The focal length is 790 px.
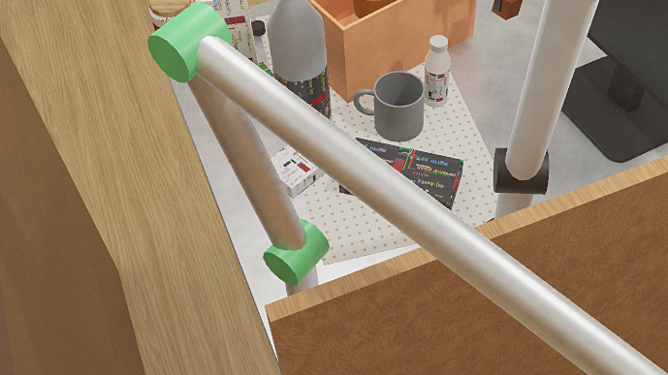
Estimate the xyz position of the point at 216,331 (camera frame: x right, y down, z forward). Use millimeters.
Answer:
(-287, 355, 1960)

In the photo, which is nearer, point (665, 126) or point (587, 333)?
point (587, 333)

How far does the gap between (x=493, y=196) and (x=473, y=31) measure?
408 millimetres

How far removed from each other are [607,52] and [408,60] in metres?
0.351

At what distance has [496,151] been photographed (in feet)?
3.465

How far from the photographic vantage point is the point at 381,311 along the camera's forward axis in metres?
0.833

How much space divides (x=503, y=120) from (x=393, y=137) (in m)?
0.201

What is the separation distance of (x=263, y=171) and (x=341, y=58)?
50.9 centimetres

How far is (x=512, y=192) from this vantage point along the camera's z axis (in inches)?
41.56

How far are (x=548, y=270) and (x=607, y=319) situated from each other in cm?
25.2

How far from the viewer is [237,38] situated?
1.414 meters

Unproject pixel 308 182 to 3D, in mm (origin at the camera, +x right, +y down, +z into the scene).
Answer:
(-41, -8, 1301)

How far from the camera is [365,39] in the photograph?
1.337m

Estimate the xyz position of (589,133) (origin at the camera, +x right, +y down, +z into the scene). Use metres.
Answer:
(0.439, -0.093, 1.334)

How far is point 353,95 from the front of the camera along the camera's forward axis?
141.7cm

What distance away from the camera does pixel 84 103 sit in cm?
248.6

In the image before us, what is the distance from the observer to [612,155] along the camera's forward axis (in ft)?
4.268

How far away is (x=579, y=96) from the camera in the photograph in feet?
4.560

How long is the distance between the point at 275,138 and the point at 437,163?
0.962 feet
